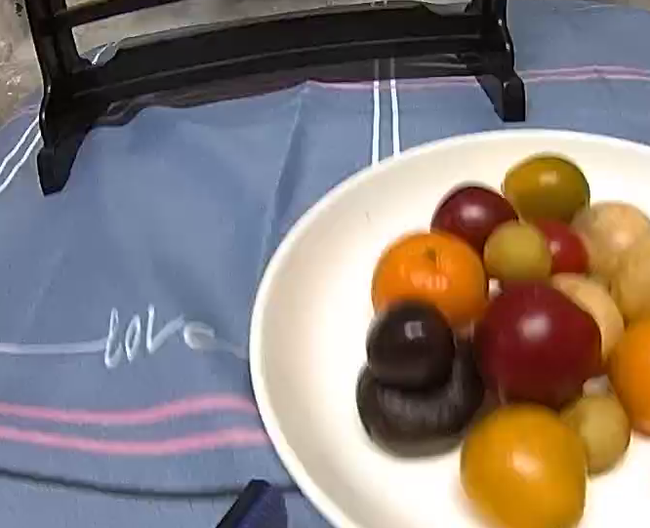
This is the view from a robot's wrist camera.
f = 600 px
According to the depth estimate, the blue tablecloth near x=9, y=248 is 34.9 cm from the camera.
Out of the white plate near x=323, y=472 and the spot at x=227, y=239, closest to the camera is the white plate near x=323, y=472.
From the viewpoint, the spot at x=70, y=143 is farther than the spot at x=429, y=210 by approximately 14.0 cm.
